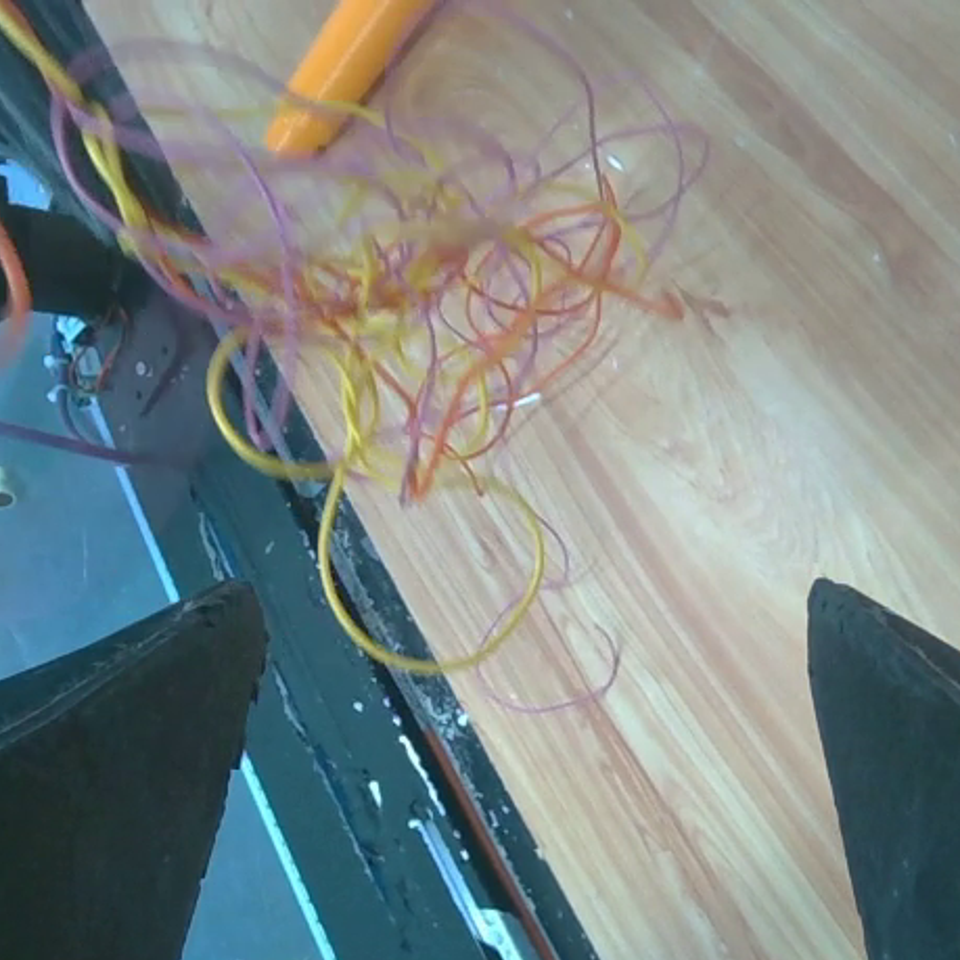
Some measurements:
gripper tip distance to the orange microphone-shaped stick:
35.2 centimeters
